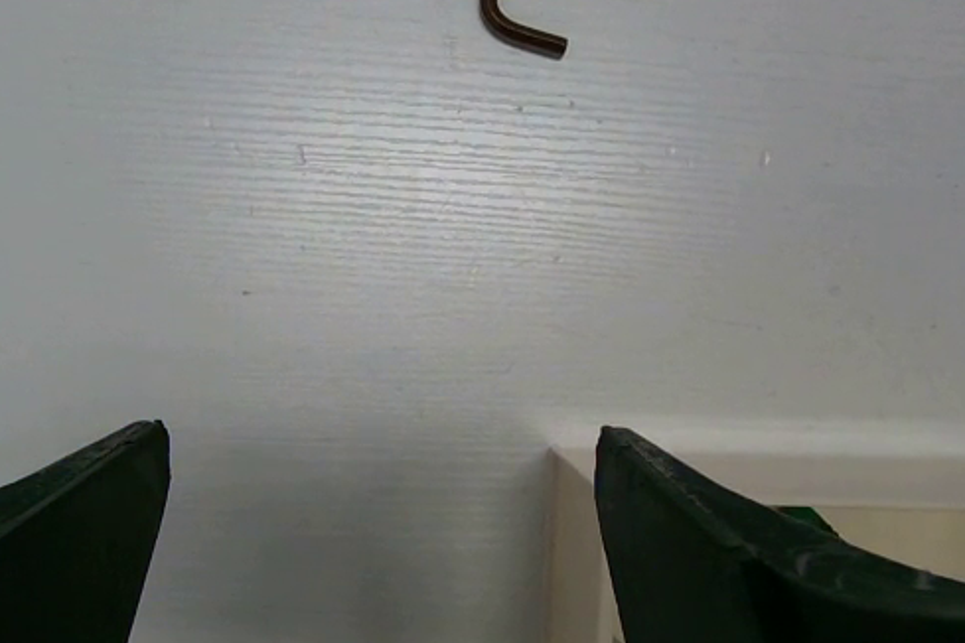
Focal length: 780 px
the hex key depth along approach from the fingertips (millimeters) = 179
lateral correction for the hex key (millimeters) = 39 to the right
